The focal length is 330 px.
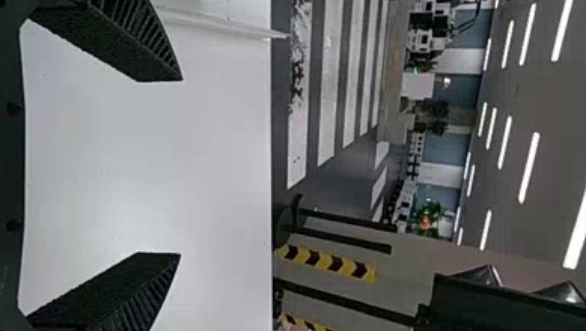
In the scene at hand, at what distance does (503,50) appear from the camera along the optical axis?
370.92 inches

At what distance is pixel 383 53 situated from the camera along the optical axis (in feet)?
19.40

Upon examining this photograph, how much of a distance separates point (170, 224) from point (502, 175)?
8400 millimetres

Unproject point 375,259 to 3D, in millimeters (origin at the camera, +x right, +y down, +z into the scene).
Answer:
(673, 765, 2631)

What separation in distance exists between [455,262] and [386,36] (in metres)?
4.54

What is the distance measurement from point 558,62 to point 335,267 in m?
5.06

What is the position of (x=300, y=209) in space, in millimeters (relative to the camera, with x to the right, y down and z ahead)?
(71, 408, 2996)

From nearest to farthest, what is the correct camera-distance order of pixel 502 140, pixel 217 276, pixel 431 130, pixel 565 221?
pixel 217 276 < pixel 565 221 < pixel 502 140 < pixel 431 130

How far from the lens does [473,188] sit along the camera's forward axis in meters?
10.73

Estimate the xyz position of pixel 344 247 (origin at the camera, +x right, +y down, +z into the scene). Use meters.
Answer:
(0.437, 0.700, 2.771)

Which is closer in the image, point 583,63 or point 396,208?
point 583,63

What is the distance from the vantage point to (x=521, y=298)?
4.802 ft

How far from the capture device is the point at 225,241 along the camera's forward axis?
58.5cm

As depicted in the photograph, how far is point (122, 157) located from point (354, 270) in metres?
2.35

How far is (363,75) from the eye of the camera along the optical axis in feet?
15.35

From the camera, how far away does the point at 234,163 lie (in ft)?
1.89

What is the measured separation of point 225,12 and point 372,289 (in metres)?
2.40

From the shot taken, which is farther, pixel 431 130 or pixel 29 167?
pixel 431 130

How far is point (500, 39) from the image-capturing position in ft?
32.95

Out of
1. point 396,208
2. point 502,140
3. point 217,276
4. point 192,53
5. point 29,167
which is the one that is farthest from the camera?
point 396,208

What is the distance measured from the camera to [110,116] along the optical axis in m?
0.35

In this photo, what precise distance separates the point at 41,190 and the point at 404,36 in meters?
7.82

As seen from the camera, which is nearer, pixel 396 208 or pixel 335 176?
pixel 335 176
